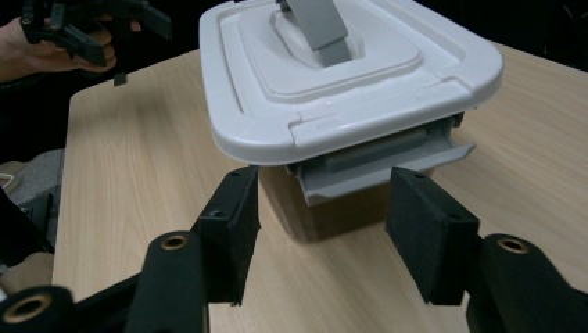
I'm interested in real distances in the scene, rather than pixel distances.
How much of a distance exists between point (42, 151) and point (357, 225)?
59.21 inches

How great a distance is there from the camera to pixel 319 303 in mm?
217

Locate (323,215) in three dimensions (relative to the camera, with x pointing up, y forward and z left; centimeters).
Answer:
(-3.5, 22.2, -2.3)

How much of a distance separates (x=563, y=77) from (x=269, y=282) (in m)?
0.412

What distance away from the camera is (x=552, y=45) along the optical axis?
4.724 feet

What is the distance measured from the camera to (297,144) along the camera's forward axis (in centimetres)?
14.2

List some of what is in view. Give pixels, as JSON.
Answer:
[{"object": "grey side latch", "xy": [384, 165]}]

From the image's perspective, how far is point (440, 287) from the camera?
7.3 centimetres

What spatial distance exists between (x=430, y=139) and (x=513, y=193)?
150 mm

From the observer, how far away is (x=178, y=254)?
6.2 cm

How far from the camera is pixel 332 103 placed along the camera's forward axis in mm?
163

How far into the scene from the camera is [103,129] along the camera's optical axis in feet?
1.401

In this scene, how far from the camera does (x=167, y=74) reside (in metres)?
0.520

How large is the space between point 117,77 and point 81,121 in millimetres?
126

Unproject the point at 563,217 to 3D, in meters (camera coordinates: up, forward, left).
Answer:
(-0.039, 0.234, -0.212)

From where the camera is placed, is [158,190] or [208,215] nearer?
[208,215]

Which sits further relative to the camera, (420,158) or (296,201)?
(296,201)

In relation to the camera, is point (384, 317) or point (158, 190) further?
point (158, 190)
